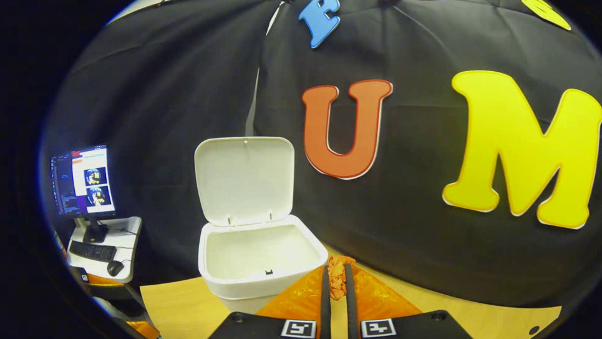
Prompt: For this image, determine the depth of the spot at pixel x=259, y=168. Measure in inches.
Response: 15.3 in.

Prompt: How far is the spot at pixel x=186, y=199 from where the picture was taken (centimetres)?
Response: 84.9 cm.

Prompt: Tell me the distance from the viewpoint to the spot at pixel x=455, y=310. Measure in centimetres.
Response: 28.0 cm.

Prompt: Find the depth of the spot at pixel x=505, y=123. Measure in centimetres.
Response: 20.2 cm.

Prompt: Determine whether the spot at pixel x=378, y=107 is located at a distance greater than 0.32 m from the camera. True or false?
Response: True.

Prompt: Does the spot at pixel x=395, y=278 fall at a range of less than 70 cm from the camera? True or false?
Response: True.

